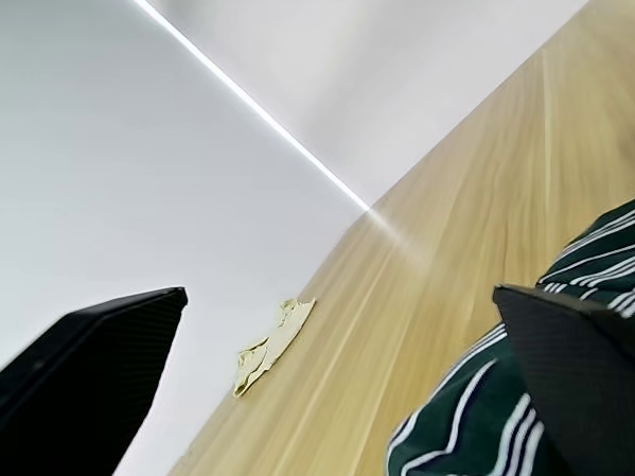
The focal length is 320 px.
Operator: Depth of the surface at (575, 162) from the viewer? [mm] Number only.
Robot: 265
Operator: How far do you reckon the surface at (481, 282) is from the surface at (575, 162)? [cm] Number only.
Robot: 13.1
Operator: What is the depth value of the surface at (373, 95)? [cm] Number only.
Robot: 81.8
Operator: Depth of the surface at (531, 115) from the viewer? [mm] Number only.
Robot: 420
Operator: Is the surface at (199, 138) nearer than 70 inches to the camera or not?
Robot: yes
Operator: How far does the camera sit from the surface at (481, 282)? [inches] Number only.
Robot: 9.9
